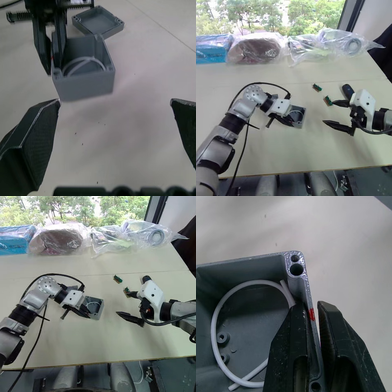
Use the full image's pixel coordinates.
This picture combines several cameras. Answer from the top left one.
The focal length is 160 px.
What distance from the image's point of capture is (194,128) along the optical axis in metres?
0.08

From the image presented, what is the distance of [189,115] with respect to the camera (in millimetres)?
81

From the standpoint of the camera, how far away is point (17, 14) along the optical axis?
0.18m

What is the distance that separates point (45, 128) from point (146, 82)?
18.9cm

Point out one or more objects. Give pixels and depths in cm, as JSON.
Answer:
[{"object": "lid", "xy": [97, 21], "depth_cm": 31.8}]

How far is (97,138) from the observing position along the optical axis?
7.68 inches

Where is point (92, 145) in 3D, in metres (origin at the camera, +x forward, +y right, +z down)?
(0.191, -0.007, 0.056)

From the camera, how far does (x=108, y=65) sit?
18.0 centimetres

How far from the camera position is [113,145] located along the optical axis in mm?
191

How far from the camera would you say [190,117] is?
0.08 metres

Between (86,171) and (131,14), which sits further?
(131,14)

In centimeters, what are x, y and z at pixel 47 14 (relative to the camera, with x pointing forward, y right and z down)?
(18.3, -5.9, -9.7)

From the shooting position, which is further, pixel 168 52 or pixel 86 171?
pixel 168 52

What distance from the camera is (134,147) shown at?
0.19 metres

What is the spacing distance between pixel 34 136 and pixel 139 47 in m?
0.25

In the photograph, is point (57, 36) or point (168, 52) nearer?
point (57, 36)

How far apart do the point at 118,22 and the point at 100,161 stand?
247mm

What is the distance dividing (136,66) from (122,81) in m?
0.04
